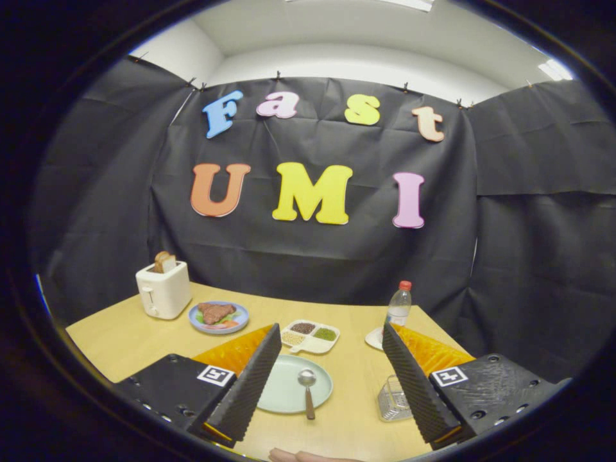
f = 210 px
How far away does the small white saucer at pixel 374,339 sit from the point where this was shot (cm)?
Its depth is about 50.3 cm.
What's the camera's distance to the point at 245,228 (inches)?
Estimated at 37.4 in.
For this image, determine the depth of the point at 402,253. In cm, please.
Looks like 91.4 cm.
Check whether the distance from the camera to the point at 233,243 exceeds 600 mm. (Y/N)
Y
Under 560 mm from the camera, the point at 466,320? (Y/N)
N
